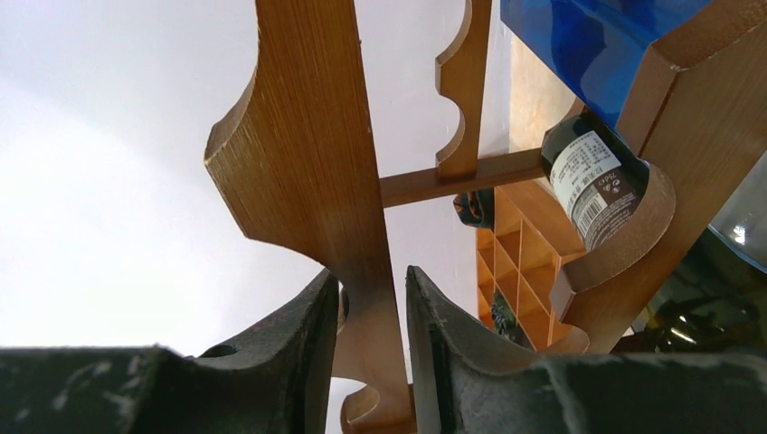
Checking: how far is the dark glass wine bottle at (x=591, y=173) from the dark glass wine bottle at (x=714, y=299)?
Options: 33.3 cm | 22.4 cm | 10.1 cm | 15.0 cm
10.1 cm
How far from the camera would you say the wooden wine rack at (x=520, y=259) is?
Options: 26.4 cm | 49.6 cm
49.6 cm
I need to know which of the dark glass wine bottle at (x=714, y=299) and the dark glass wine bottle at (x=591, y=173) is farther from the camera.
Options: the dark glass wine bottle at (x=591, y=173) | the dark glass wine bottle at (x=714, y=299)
the dark glass wine bottle at (x=591, y=173)
